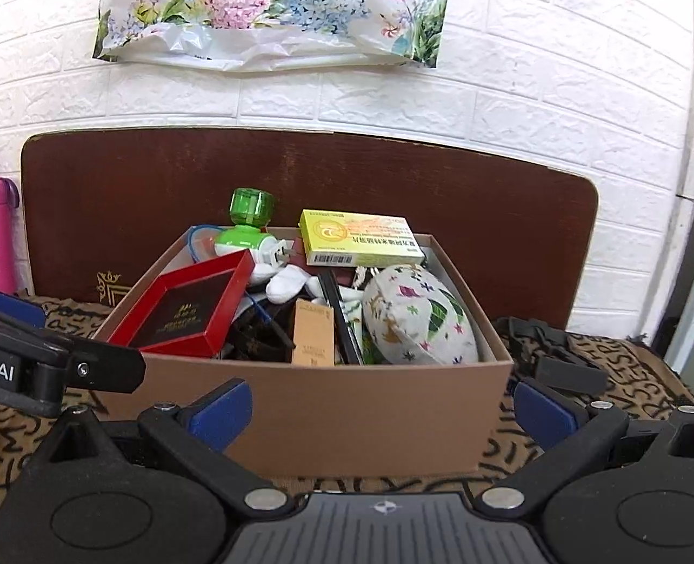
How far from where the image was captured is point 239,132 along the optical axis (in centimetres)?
45.9

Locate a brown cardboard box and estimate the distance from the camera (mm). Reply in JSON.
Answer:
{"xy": [374, 410], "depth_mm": 262}

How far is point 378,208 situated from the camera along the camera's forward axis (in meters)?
0.487

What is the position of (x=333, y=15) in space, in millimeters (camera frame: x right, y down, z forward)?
(-23, -307, 395)

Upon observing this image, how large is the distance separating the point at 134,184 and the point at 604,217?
685 millimetres

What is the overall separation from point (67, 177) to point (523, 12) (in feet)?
2.239

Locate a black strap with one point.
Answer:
[553,351]

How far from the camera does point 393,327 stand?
26.0 cm

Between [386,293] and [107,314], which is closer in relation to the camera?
[386,293]

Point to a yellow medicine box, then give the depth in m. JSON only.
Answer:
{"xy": [361, 237], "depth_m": 0.410}

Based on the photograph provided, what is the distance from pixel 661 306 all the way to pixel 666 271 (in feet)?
0.226

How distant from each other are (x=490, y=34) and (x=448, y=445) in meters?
0.489

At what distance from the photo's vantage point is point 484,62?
0.451 meters

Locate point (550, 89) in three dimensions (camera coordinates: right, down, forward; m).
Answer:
(0.274, -0.268, 0.461)

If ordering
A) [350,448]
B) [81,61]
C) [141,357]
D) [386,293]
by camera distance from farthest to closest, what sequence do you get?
[81,61] > [386,293] > [350,448] > [141,357]

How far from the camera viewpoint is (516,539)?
0.146ft

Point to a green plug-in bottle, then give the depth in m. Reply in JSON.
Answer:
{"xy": [247, 229], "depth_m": 0.405}

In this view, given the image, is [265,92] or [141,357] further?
[265,92]

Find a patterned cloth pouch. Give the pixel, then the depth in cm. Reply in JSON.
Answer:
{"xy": [418, 316], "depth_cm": 26.9}

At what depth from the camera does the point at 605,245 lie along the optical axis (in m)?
0.545

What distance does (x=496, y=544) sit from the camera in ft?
0.145

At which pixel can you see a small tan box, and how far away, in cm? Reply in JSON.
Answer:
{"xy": [312, 332], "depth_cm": 29.1}

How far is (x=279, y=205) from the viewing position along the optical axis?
0.488 meters
